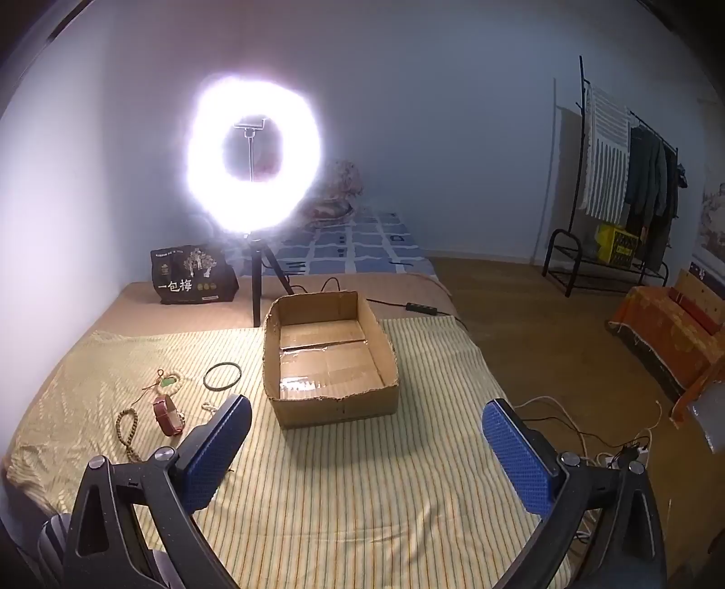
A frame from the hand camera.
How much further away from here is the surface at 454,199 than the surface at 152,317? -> Roughly 114.6 cm farther from the camera.
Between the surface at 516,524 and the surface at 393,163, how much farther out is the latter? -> About 136.3 cm further away.
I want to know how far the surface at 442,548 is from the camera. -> Around 20.5 cm.
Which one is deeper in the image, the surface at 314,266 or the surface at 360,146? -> The surface at 360,146 is farther.
